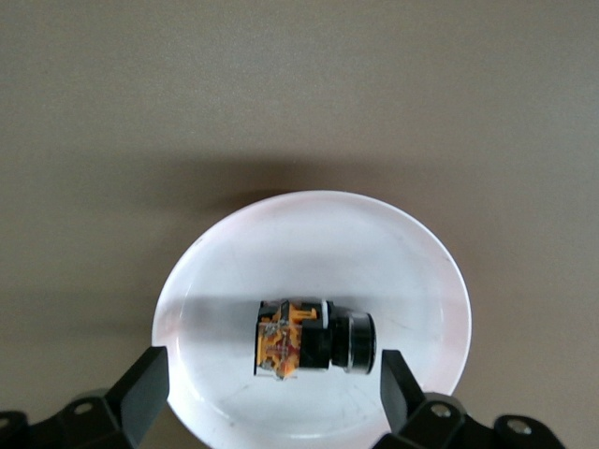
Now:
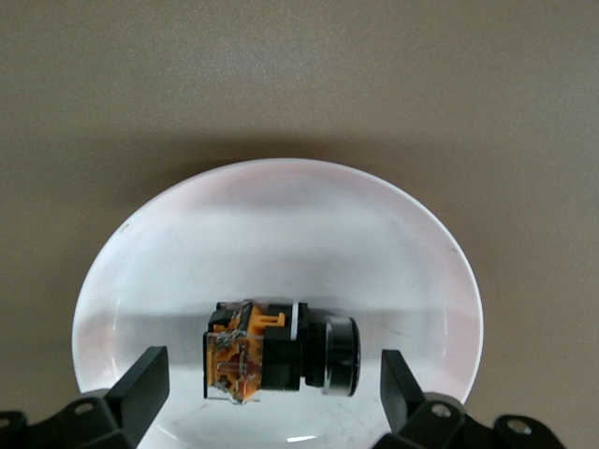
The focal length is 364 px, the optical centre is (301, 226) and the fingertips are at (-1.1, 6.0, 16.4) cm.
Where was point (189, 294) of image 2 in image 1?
[239, 293]
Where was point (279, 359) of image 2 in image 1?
[313, 343]
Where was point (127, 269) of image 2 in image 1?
[194, 273]
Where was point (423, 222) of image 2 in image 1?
[424, 238]
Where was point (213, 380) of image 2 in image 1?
[262, 360]
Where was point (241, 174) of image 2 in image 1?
[284, 202]
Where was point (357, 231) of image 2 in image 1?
[371, 244]
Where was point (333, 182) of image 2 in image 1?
[354, 207]
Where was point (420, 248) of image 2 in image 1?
[421, 258]
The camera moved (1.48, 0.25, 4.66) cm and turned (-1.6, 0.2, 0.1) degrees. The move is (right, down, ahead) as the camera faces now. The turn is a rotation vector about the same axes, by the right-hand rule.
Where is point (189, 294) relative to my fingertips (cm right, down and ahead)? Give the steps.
Same point in image 1: (239, 293)
Lens distortion: small
Without the rotation = (239, 293) rotated by (1.6, -0.2, -0.1) degrees = (238, 283)
Parallax in x = 238 - 189 = 49 px
Pixels from centre = 238 - 301 = -63 px
Depth = (focal length · move right - pixels from centre · move ahead) / parallax = (364 · 1.48 - (-63) · 4.66) / 49 = (538.72 - (-293.58)) / 49 = 832.3 / 49 = 17.0 cm
Right of the camera = (x - centre x) · depth / focal length = (189 - 301) · 17.0 / 364 = -5.2 cm
Down from the camera = (y - centre y) · depth / focal length = (294 - 226) · 17.0 / 364 = 3.2 cm
Offset = (right, down, depth) - fingertips = (-5.2, 3.2, 17.0) - (-1.1, 6.0, 16.4) = (-4.1, -2.8, 0.6) cm
Between the fingers? no
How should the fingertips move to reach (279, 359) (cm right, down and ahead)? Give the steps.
Same point in image 1: (313, 343)
Lens distortion: small
Without the rotation = (313, 343) rotated by (1.6, -0.2, -0.1) degrees = (312, 332)
Parallax in x = 312 - 279 = 33 px
Pixels from centre = 312 - 301 = 11 px
Depth = (focal length · move right - pixels from centre · move ahead) / parallax = (364 · 1.48 - 11 · 4.66) / 33 = (538.72 - 51.26) / 33 = 487.46 / 33 = 14.8 cm
Right of the camera = (x - centre x) · depth / focal length = (279 - 301) · 14.8 / 364 = -0.9 cm
Down from the camera = (y - centre y) · depth / focal length = (359 - 226) · 14.8 / 364 = 5.4 cm
Offset = (right, down, depth) - fingertips = (-0.9, 5.4, 14.8) - (-1.1, 6.0, 16.4) = (0.2, -0.6, -1.6) cm
Between the fingers? yes
